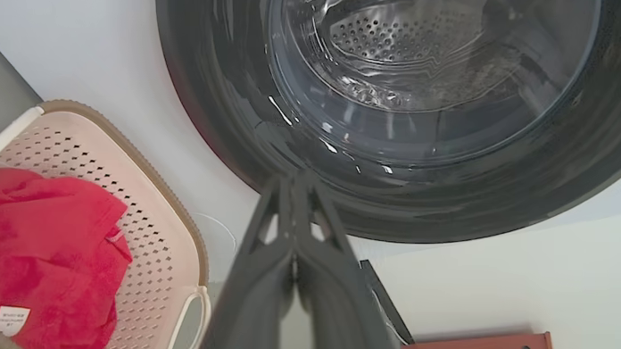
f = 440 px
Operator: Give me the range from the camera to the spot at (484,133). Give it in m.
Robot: 0.472 m
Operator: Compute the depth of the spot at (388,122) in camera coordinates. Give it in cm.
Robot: 50.8 cm
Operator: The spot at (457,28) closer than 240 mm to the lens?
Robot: No
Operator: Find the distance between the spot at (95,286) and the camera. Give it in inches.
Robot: 20.0 in
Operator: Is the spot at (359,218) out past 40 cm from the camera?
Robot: Yes
